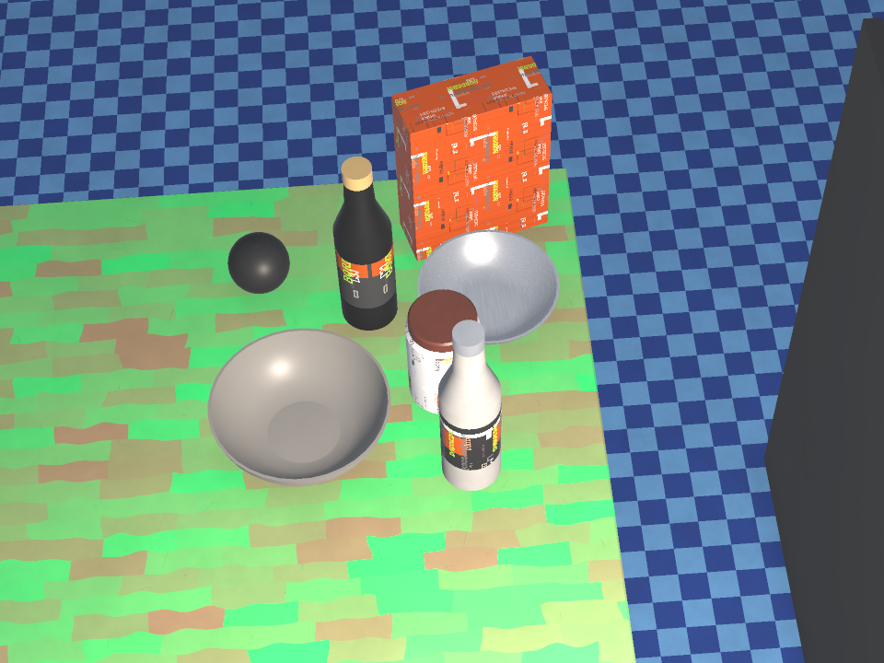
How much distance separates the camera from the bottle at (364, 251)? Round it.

In this image, the depth of the bottle at (364, 251) is roughly 1.8 metres.

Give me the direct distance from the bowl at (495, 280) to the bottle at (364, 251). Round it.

The distance of the bowl at (495, 280) from the bottle at (364, 251) is about 0.2 metres.

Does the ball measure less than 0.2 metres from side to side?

Yes

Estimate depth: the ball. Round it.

Looking through the camera, the ball is about 1.9 metres away.

